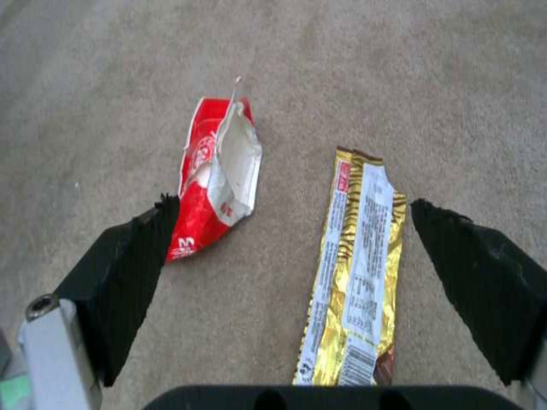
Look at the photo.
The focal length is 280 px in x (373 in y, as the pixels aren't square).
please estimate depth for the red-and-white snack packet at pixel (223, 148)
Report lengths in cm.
25.7 cm
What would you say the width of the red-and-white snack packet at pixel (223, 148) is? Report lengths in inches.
3.4 in
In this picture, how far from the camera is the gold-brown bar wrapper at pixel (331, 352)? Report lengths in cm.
22.1 cm
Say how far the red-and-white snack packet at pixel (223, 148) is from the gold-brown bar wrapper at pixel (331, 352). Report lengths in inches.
6.4 in
